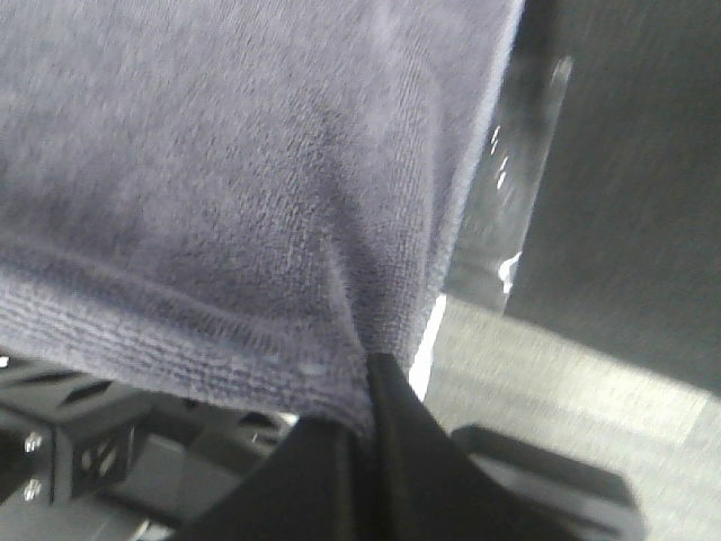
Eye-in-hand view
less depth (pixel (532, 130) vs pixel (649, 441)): Pixel (532, 130)
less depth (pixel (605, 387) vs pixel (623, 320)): Pixel (623, 320)
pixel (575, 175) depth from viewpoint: 254 mm
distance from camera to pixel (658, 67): 235 mm
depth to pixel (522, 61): 245 mm
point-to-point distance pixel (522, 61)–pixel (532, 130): 30 mm
